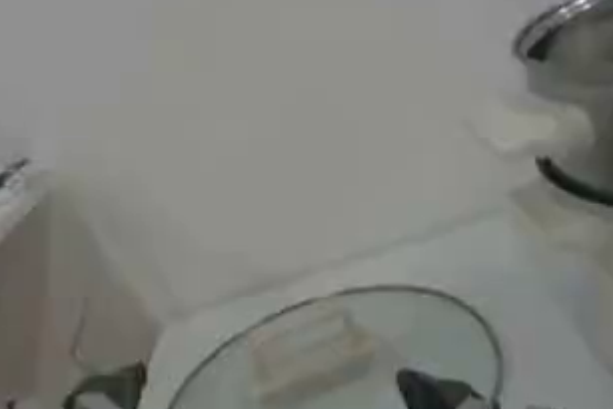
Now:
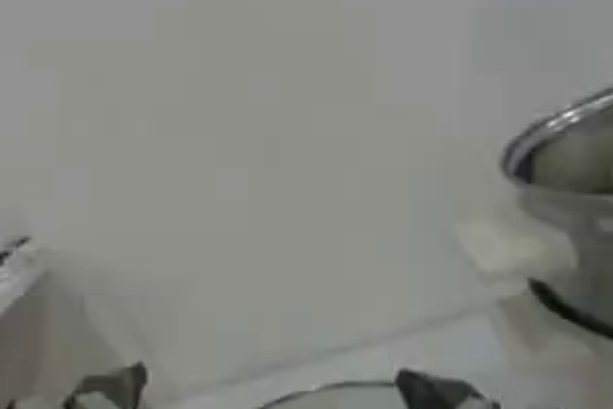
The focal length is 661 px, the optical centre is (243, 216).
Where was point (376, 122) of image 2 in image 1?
[374, 27]
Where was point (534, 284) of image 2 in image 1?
[542, 168]
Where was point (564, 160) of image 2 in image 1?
[569, 48]
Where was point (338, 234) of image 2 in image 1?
[338, 143]
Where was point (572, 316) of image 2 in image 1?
[584, 193]
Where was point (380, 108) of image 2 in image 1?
[378, 12]
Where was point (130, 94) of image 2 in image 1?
[123, 6]
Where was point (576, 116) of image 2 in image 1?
[587, 3]
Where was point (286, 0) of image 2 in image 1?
out of view
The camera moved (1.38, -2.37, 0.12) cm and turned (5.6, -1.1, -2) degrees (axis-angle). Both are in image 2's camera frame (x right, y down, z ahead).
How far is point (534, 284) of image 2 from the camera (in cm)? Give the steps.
Match in image 1: (542, 168)
Lens distortion: small
Corrected for the turn = (542, 168) rotated by (-5.6, 1.1, 2) degrees = (557, 243)
Disparity in y = 243 - 284 = -41 px
Pixels from centre = 243 - 216 = 27 px
Depth = (focal length * move down - pixels from centre * move ahead) / disparity = (661 * (-2.37) - 27 * 0.12) / (-41) = (-1566.57 - 3.24) / (-41) = -1569.81 / (-41) = 38.3 cm
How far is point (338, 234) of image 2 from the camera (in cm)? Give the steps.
Match in image 1: (338, 143)
Lens distortion: small
Corrected for the turn = (338, 143) rotated by (-5.6, 1.1, 2) degrees = (352, 211)
Disparity in y = 211 - 234 = -23 px
Pixels from centre = 211 - 216 = -5 px
Depth = (focal length * move down - pixels from centre * move ahead) / disparity = (661 * (-2.37) - (-5) * 0.12) / (-23) = (-1566.57 - (-0.6)) / (-23) = -1565.97 / (-23) = 68.1 cm
